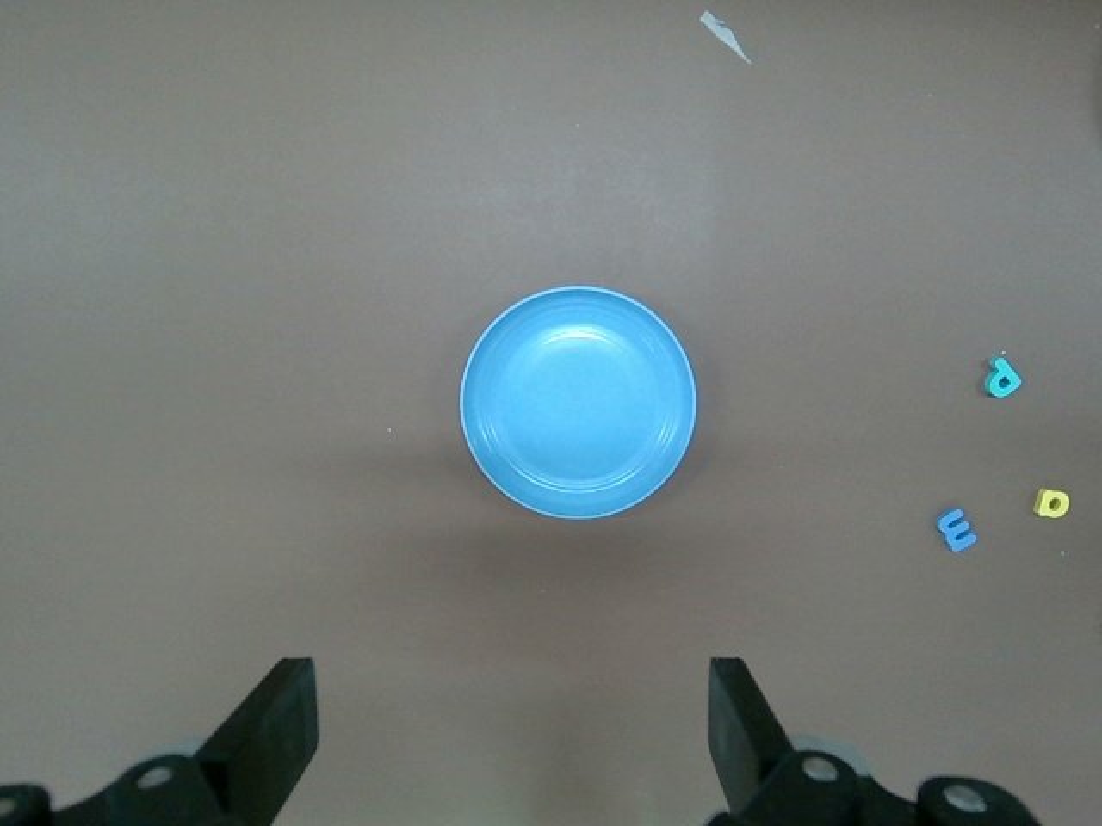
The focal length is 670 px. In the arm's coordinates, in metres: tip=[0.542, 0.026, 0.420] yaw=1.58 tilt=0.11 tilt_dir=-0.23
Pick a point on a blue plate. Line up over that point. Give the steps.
Blue plate: pixel (579, 391)
Spot straight below the gripper: (557, 398)
Gap right in the image ~ 0.019 m
Gap up in the image ~ 0.005 m
Image right, in the arm's axes = (cos(yaw), sin(yaw)) = (cos(1.58), sin(1.58)) = (-0.009, 1.000)
Image up, in the arm's axes = (-sin(yaw), cos(yaw)) = (-1.000, -0.009)
Move = gap right * image right + gap up * image up = 0.019 * (-0.009, 1.000) + 0.005 * (-1.000, -0.009) = (-0.005, 0.019) m
New position = tip + move = (0.542, 0.026) + (-0.005, 0.019) = (0.537, 0.045) m
Distance to move = sqrt((-0.005)**2 + 0.019**2) = 0.01965 m
Already lined up (within 0.02 m)? 0.01965 < 0.02, so yes
